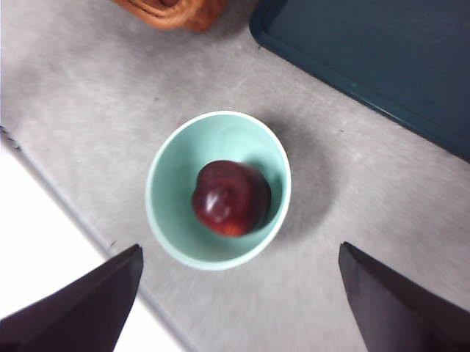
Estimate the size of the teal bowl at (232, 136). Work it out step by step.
Physical span ≈ 12.1 cm
Edge pixels: (218, 111), (218, 269)
Span in the image = 269 - 111 = 158 px
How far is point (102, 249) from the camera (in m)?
0.348
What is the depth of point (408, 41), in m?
0.273
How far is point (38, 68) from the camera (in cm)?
43.6
